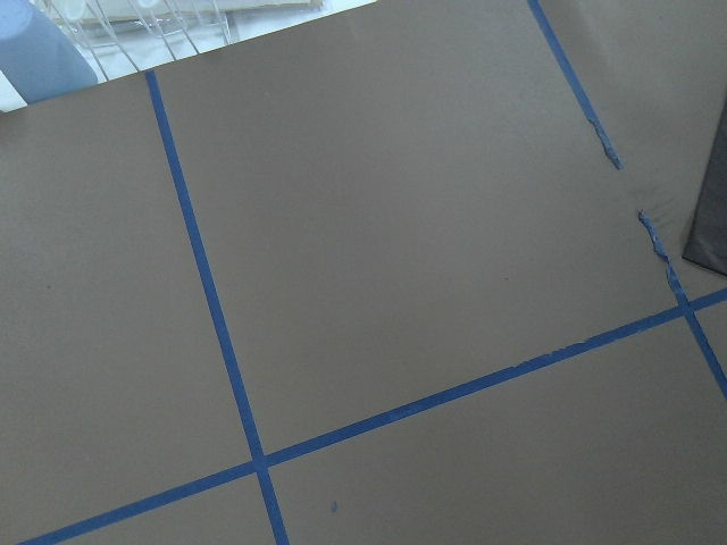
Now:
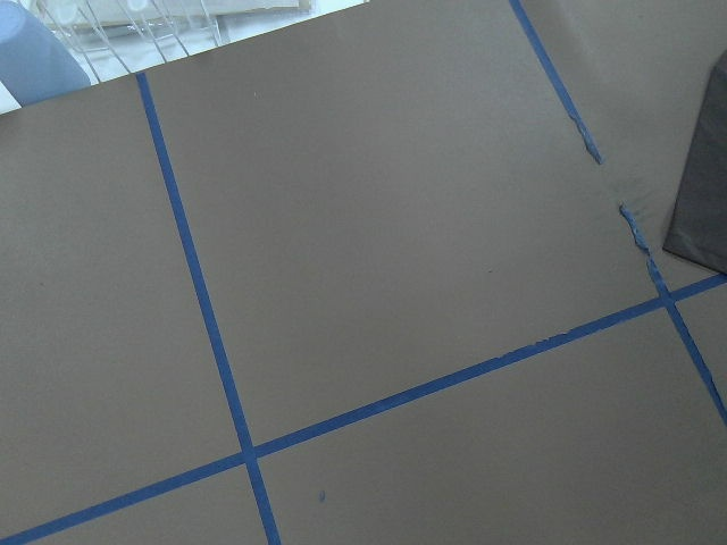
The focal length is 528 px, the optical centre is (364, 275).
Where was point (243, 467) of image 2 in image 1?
[254, 476]
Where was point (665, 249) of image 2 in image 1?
[684, 257]
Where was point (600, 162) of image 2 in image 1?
[619, 168]
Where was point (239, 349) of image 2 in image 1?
[249, 355]
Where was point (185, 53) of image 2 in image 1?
[195, 51]
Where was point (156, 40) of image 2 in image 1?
[164, 36]
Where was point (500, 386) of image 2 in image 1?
[515, 396]
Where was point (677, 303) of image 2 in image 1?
[696, 313]
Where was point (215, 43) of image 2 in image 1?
[225, 41]
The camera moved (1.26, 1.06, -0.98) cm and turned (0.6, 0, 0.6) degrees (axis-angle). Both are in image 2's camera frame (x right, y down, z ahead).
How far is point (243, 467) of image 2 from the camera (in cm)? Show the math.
In image 1: (254, 476)
Lens distortion: small
With the camera's turn undone = (254, 476) rotated by (-0.6, 0, -0.6) degrees = (256, 484)
Shift in y = 484 - 467 = 17 px
Pixels from centre = 484 - 275 = 209 px
Depth = (focal length × move down - pixels from centre × move ahead) / shift = (528 × 1.06 - 209 × (-0.98)) / 17 = (559.68 - (-204.82)) / 17 = 764.5 / 17 = 45.0 cm
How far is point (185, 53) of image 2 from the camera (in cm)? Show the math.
In image 1: (195, 51)
Lens distortion: small
With the camera's turn undone = (195, 51) rotated by (-0.6, 0, -0.6) degrees = (193, 59)
Shift in x = 193 - 185 = 8 px, too small to triangulate
Depth by eye ≈ 61.4 cm
